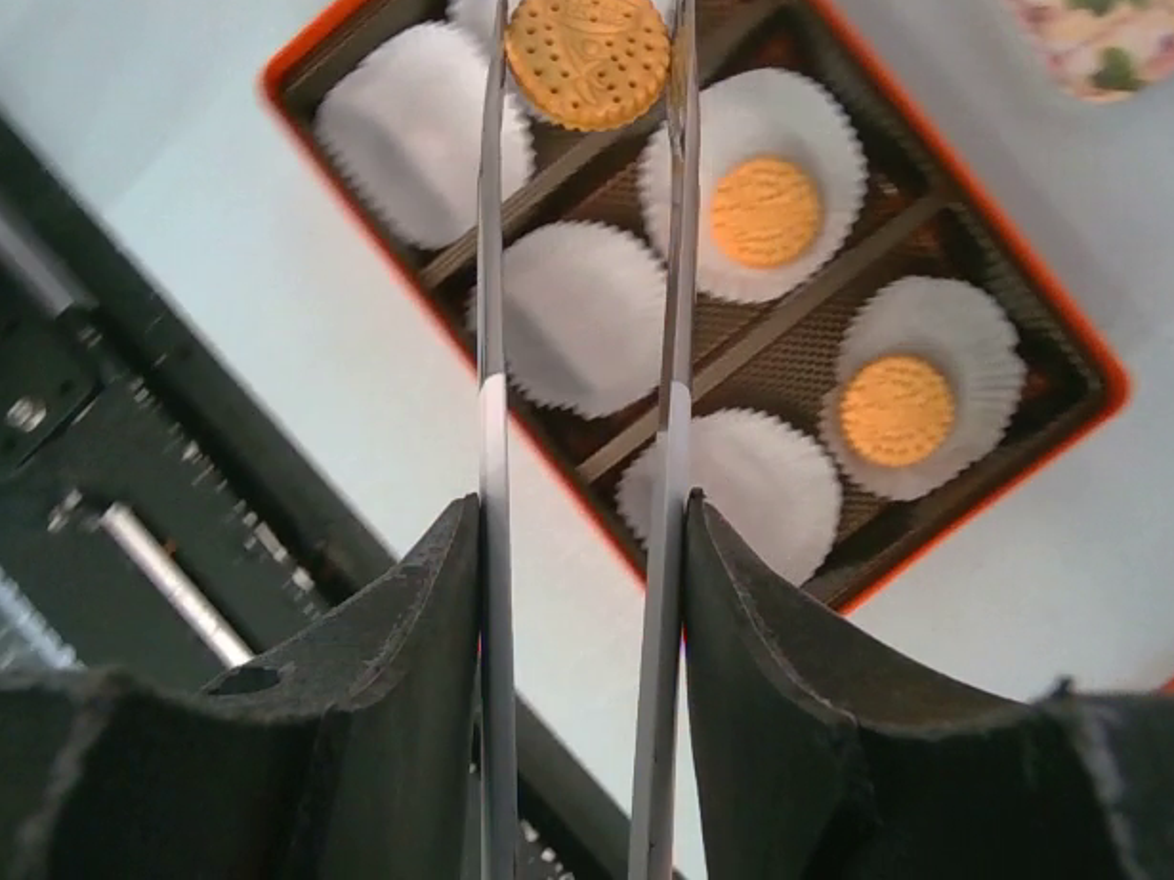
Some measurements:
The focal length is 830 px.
Input: If this picture were projected onto a translucent screen, which side would the tan cookie at (900,398) be on for someone watching from behind it: right or left?
Output: Left.
Input: If the camera had to dodge the orange-tan cookie at (764,197), which way should it dodge, left or right?
Output: Left.
